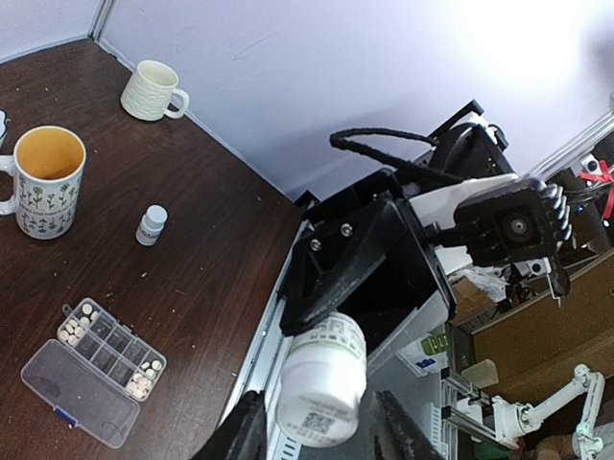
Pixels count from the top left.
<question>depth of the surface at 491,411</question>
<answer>Approx. 770 mm</answer>
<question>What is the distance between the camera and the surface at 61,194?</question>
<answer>Approx. 273 mm</answer>
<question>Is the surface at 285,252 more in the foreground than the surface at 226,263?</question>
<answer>No</answer>
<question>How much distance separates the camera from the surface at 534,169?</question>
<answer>Approx. 593 mm</answer>
